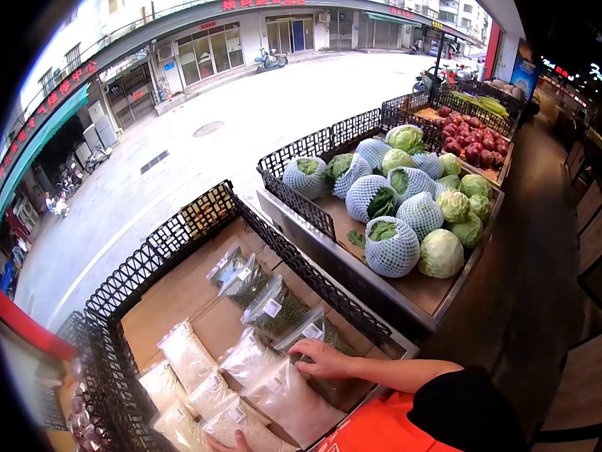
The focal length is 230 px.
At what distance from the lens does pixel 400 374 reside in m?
0.312

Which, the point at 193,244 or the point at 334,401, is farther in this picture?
the point at 193,244

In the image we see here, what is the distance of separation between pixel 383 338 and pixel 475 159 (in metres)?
1.006

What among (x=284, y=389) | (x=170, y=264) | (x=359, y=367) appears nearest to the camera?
(x=359, y=367)

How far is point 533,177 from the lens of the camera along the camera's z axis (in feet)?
4.712

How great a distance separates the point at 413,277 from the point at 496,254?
115.2cm

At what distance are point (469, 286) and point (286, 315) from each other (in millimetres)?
1219

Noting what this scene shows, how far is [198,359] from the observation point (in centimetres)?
47.7

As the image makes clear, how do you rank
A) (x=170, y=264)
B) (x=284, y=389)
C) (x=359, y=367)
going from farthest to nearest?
(x=170, y=264) > (x=284, y=389) > (x=359, y=367)

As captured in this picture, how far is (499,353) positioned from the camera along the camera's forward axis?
804mm

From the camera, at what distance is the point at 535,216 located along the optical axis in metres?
1.206

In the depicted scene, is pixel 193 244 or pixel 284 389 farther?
pixel 193 244

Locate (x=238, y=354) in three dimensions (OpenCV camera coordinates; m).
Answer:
(-0.165, 0.309, 0.495)

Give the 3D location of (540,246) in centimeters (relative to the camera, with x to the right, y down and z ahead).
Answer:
(187.7, 12.1, 108.8)

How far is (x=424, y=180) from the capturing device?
70.8 cm

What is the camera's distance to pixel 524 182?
145.1 cm

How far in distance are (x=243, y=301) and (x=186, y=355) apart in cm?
22.6

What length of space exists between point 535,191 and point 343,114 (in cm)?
286.7

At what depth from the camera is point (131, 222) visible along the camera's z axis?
7.250 feet

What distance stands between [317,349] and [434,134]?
1038 millimetres

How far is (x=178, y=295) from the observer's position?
633 mm

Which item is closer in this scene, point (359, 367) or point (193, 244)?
point (359, 367)

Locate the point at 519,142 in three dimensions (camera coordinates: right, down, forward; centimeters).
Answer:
(242.5, -104.7, 162.3)
